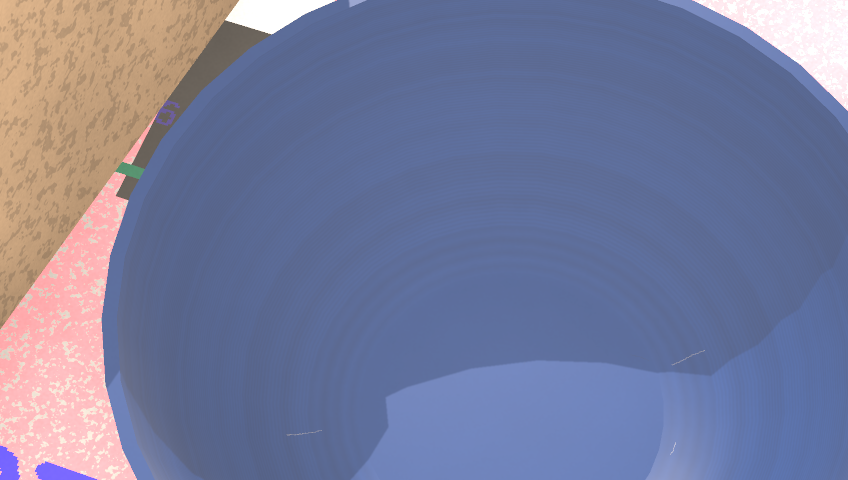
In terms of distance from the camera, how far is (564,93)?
461mm

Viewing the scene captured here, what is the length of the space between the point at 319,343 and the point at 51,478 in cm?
6.5

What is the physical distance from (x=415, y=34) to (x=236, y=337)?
0.252ft

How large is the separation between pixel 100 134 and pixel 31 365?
0.054 m

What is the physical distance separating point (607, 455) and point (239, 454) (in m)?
0.079

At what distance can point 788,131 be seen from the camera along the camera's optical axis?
0.439 meters

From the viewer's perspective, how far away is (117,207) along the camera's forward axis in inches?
18.95

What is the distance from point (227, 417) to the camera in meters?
0.433

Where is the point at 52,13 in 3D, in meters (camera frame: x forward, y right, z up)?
(0.423, -0.076, 0.046)

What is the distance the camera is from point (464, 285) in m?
0.466

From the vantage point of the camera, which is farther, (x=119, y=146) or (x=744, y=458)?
(x=119, y=146)

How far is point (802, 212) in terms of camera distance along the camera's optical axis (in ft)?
1.446

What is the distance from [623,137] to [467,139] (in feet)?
0.115

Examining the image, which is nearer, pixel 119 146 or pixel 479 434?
pixel 479 434

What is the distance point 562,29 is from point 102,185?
11.5cm

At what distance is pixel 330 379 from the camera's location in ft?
1.487

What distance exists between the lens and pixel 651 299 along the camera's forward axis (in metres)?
0.462

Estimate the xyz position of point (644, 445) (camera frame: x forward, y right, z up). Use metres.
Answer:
(0.446, 0.048, -0.044)

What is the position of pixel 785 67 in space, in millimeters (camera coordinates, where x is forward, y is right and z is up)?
(432, 76, 36)

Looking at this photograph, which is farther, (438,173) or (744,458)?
(438,173)

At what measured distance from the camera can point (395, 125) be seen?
46.2 centimetres
